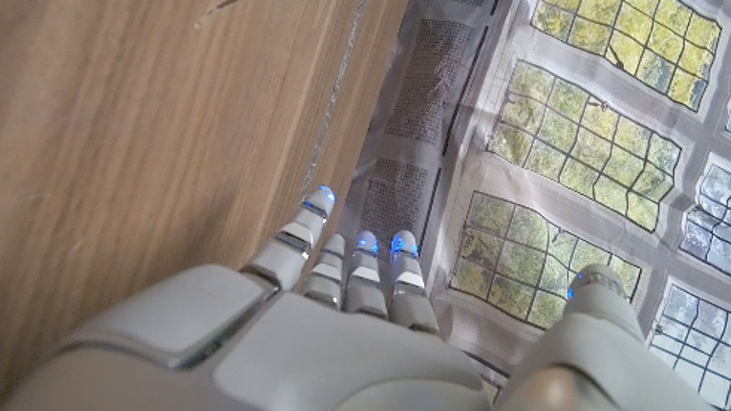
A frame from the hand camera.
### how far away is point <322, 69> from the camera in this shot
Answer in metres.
Its depth is about 0.306 metres.

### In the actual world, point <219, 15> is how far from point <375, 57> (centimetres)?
Around 37.8 centimetres, point to point.

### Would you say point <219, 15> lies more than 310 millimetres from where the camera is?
No.

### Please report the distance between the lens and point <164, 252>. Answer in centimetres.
Roughly 16.9 centimetres.

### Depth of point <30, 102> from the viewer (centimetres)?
It's 10.0 centimetres away.

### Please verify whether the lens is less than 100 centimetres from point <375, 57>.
Yes.

